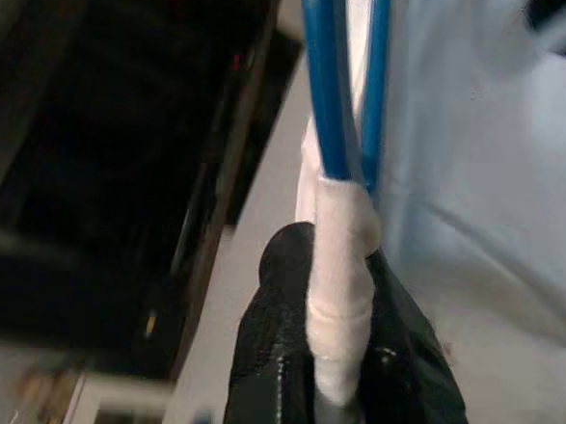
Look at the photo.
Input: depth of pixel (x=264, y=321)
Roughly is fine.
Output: 7 cm
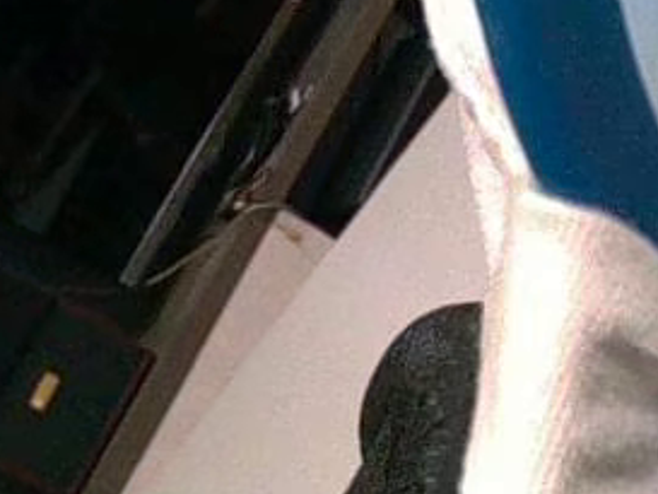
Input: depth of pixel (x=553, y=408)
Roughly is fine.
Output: 6 cm
